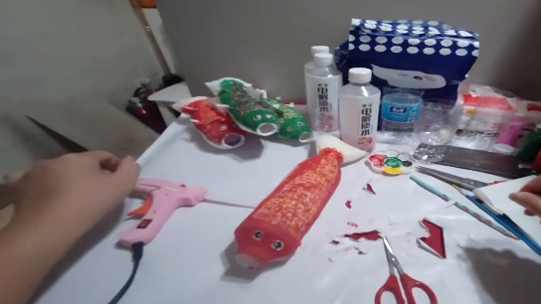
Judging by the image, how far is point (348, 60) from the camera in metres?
0.561

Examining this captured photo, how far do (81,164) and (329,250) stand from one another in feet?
0.918

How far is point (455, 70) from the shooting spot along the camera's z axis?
1.392ft

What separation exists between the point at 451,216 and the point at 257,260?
23.8 cm

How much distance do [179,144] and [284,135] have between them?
0.193m

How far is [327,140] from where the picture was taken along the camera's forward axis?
1.600 ft

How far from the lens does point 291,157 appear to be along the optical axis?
54.0 cm

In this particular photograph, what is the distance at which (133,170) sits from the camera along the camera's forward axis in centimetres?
42.3

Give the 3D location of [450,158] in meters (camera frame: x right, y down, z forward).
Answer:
(0.308, 0.017, 0.476)

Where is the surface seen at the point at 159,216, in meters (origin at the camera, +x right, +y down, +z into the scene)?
(-0.117, 0.099, 0.430)

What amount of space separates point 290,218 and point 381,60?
35.0cm

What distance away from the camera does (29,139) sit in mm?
1925

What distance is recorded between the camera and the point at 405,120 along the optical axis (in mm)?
486

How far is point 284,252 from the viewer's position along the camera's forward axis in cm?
32.4

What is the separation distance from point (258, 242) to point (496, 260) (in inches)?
10.00

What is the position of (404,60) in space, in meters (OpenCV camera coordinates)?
(0.209, -0.195, 0.446)

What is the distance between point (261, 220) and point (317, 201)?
0.070m

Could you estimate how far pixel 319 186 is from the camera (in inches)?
14.75
